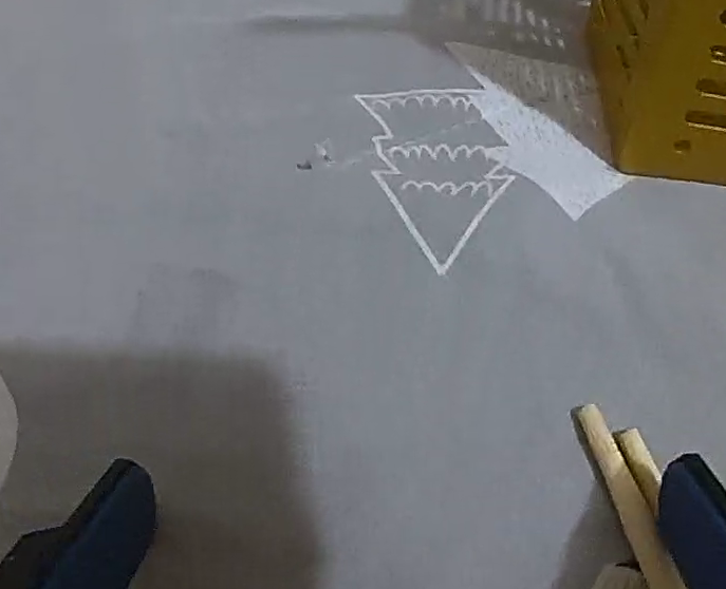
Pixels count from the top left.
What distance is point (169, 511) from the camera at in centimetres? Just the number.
11.8
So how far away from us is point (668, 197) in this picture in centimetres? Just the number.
15.9
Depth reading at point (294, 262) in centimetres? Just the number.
15.0
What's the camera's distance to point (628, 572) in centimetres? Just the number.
10.8
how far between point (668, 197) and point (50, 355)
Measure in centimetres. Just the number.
15.9
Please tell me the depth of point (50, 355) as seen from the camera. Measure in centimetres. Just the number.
13.8
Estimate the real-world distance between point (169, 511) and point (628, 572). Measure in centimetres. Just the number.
8.9
